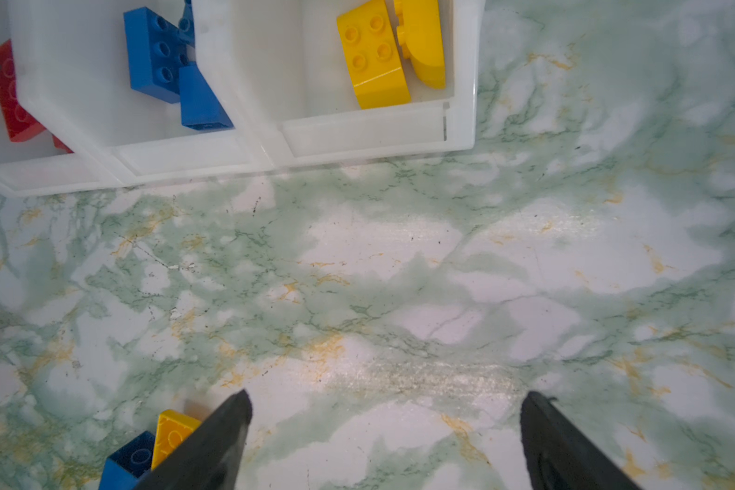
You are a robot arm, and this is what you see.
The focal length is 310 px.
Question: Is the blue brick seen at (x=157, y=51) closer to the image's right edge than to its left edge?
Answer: No.

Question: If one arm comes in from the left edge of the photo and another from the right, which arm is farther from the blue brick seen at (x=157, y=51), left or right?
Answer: Right.

